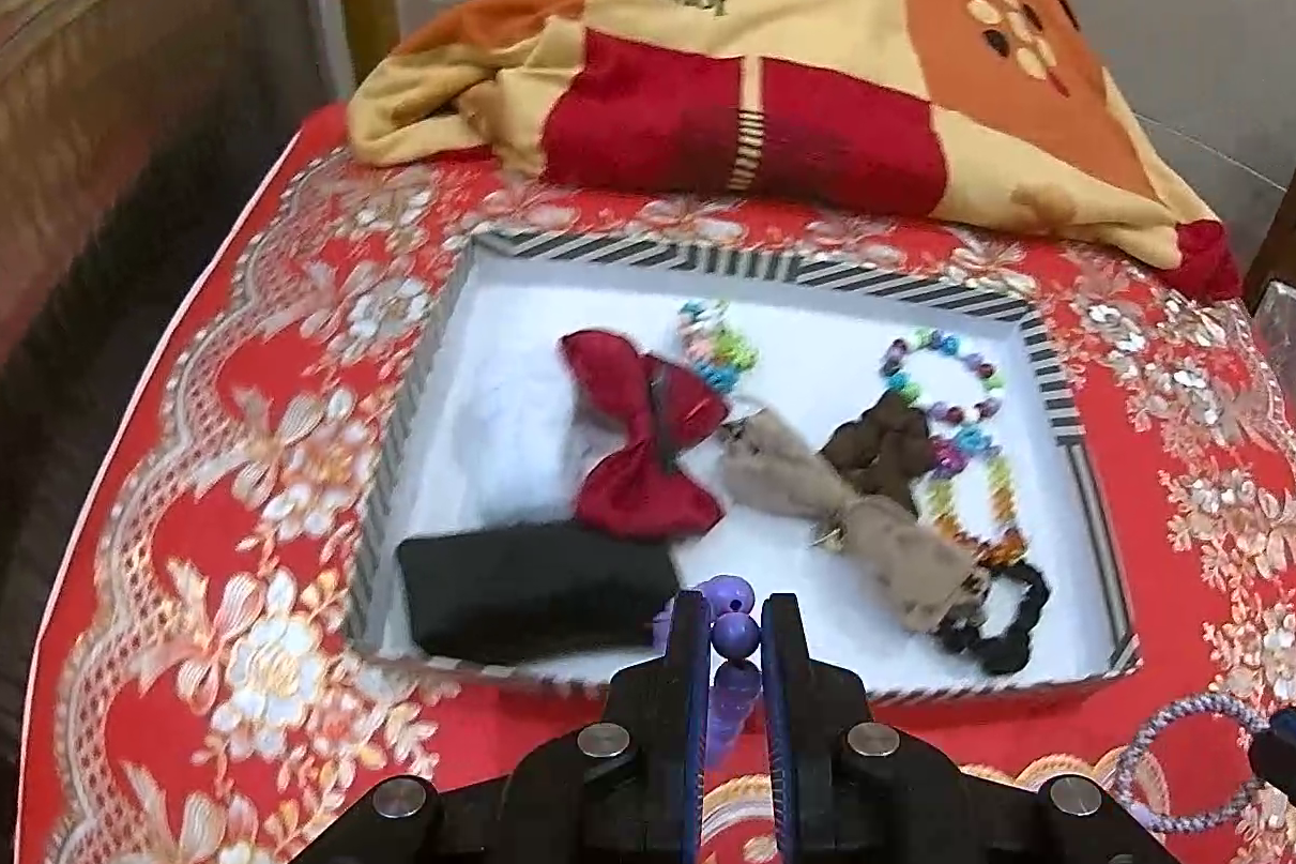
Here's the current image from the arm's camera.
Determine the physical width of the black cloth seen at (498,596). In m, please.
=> Roughly 0.050 meters
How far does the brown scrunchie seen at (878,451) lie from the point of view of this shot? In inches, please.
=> Roughly 12.0 inches
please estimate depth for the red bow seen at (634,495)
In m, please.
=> Roughly 0.261 meters
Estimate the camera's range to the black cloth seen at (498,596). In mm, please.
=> Roughly 226 millimeters
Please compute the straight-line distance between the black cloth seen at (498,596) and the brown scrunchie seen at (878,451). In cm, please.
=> Roughly 18.1 centimeters
